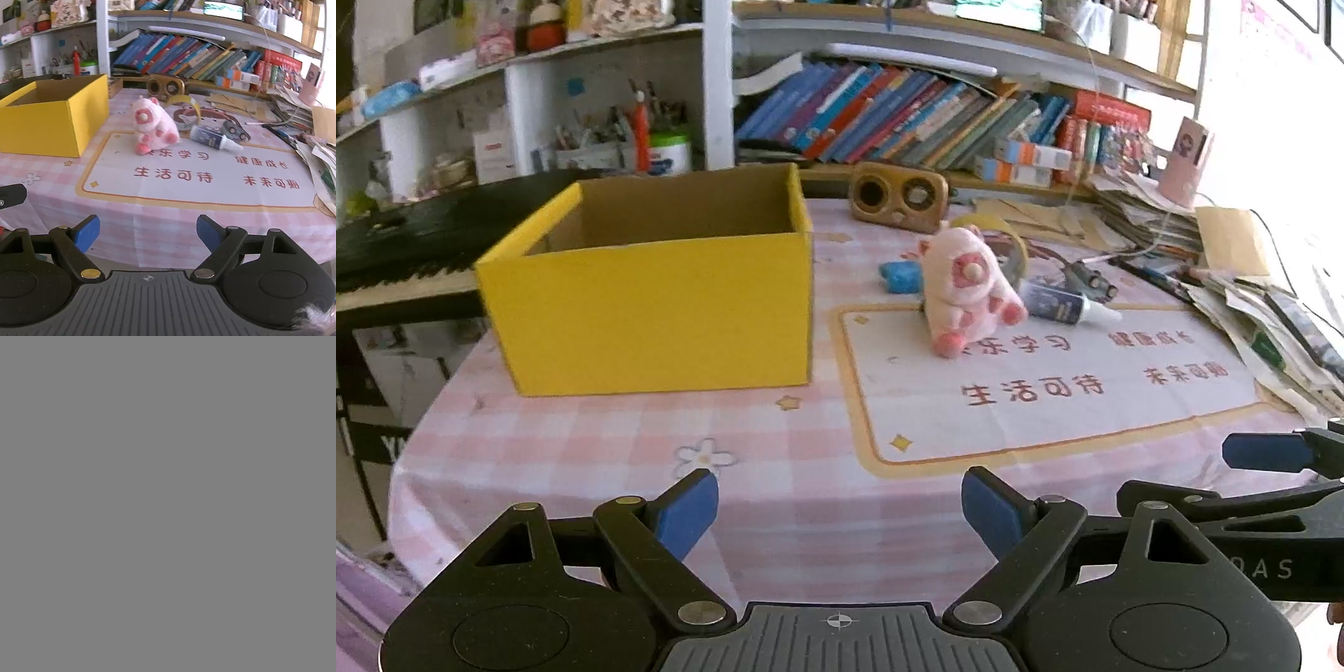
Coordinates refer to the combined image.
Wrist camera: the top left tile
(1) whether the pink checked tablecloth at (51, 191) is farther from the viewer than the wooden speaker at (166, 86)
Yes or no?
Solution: No.
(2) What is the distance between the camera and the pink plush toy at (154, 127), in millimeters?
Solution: 327 millimeters.
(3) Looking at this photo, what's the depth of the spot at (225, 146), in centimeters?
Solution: 39.1 centimeters.
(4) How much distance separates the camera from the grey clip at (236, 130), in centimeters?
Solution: 39.5 centimeters.
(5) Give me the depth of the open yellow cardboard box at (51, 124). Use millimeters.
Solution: 292 millimeters.
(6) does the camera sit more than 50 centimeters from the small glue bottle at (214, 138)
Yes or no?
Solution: No.
